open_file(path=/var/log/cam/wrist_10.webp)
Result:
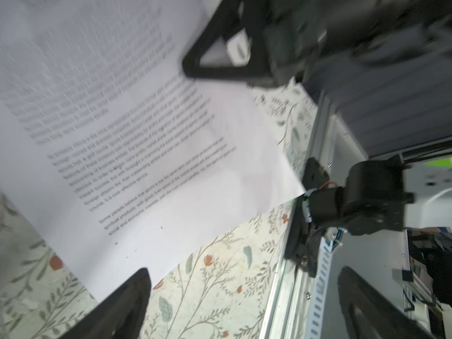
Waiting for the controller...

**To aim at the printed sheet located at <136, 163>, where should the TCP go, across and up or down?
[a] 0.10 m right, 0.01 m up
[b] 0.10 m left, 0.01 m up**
b

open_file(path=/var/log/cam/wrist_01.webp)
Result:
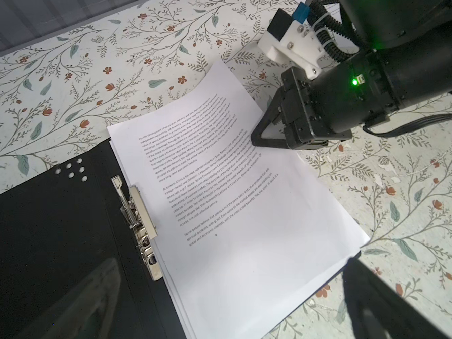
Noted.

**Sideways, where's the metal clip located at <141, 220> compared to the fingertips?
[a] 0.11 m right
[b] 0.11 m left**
b

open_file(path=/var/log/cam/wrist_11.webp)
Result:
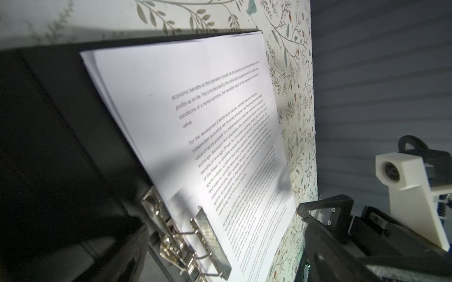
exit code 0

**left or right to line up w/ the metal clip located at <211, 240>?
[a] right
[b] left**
b

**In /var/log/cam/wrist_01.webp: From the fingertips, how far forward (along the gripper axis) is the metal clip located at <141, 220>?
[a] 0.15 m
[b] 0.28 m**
a

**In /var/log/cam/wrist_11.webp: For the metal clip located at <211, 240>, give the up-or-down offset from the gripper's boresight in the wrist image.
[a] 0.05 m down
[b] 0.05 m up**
a

